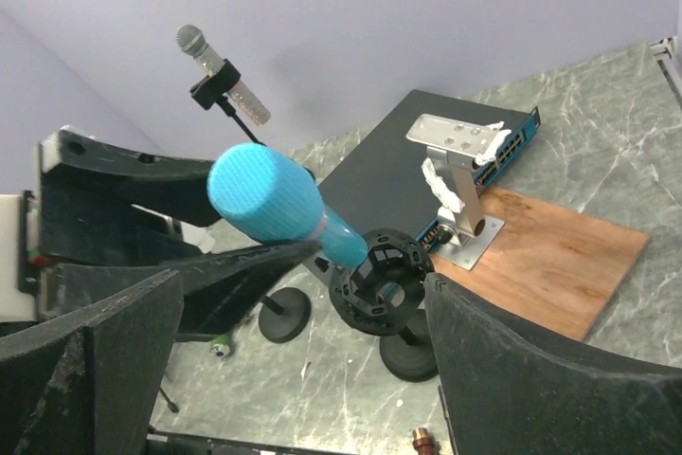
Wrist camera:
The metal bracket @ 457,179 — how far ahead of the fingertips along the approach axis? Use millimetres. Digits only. 287
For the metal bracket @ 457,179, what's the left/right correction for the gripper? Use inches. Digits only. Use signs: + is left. -7.0
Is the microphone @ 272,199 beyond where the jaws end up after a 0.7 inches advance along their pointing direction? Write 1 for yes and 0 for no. 1
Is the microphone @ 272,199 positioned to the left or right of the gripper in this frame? left
